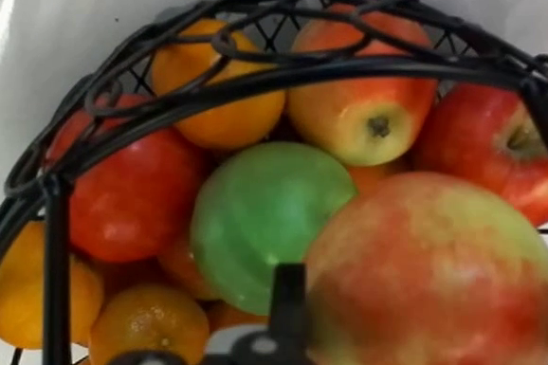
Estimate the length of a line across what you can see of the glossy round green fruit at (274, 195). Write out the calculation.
True span ≈ 6.6 cm
Edge pixels: (209, 283), (311, 147)
Span in the image = sqrt((311 - 209)^2 + (283 - 147)^2) = 170 px
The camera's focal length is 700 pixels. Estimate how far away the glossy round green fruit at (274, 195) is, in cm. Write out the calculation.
Distance = focal length * true span / span in the image = 700 * 6.6 / 170 = 27.2 cm
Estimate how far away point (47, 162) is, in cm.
25.2
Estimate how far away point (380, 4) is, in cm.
25.4
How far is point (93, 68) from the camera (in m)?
0.312
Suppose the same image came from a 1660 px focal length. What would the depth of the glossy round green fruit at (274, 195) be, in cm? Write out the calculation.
Distance = focal length * true span / span in the image = 1660 * 6.6 / 170 = 64.4 cm
